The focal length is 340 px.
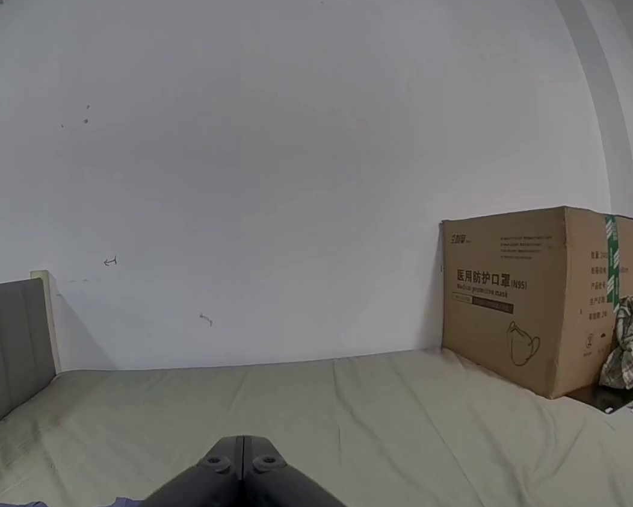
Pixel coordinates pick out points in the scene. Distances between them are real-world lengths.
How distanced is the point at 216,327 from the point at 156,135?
2.377 ft

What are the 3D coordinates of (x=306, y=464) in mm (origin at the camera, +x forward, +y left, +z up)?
(539, 3, -377)

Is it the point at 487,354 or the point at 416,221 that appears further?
the point at 416,221

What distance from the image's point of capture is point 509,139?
1.431 meters

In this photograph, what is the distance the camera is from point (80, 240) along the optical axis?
100.3 cm

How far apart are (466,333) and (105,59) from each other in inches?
67.16

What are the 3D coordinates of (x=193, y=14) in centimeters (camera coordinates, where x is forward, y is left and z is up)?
(111.1, 43.1, 98.4)

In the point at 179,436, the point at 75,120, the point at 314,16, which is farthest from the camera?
the point at 314,16

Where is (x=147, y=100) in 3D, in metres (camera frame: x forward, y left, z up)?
(1.067, 0.585, 0.579)

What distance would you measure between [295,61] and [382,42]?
1.335 ft

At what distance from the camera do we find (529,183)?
4.782ft

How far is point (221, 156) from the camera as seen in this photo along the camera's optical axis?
1133 mm

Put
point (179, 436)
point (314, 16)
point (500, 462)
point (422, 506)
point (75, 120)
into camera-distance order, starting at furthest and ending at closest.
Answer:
point (314, 16)
point (75, 120)
point (179, 436)
point (500, 462)
point (422, 506)

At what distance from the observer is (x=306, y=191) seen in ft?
3.949

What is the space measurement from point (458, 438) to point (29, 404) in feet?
3.611

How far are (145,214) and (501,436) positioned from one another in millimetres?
1207

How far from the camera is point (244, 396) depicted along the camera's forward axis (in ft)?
2.761

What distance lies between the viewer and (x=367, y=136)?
126.1cm

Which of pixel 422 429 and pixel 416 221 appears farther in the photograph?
pixel 416 221

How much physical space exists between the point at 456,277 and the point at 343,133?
67.4 cm

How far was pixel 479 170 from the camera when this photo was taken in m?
1.381

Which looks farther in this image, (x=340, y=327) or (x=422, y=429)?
(x=340, y=327)

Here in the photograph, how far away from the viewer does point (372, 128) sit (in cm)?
126.6
